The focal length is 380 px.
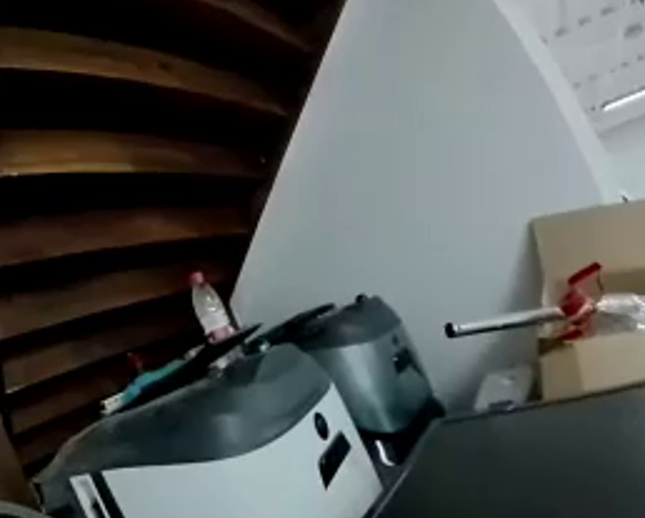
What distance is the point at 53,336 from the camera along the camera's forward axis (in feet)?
4.269

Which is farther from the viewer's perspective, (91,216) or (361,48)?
(361,48)

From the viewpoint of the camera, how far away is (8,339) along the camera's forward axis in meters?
0.987

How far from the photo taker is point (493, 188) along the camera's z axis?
4.843 feet

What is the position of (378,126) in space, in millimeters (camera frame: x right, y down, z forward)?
(238, -549, 1626)

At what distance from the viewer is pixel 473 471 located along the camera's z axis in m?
0.437

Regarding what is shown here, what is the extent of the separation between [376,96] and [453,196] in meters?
0.512

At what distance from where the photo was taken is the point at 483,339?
1509 mm

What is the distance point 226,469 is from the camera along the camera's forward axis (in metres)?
0.458

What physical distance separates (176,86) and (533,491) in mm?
1340

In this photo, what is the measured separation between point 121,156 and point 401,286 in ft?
3.910

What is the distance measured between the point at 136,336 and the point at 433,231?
1.407 meters

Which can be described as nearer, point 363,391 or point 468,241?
point 363,391

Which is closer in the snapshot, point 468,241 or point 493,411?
point 493,411

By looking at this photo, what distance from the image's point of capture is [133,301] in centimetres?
144.7

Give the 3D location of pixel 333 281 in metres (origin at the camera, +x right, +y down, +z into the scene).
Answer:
(0.053, 0.101, 1.769)

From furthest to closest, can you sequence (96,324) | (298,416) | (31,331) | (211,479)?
(96,324) → (31,331) → (298,416) → (211,479)

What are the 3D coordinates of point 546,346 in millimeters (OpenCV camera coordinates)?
(509, 169, 807)

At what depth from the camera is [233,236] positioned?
6.024ft

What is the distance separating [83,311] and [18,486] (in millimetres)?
740

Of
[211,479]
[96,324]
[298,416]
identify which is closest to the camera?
[211,479]

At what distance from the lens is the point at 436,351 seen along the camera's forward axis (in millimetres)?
1591

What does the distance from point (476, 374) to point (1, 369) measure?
1877mm
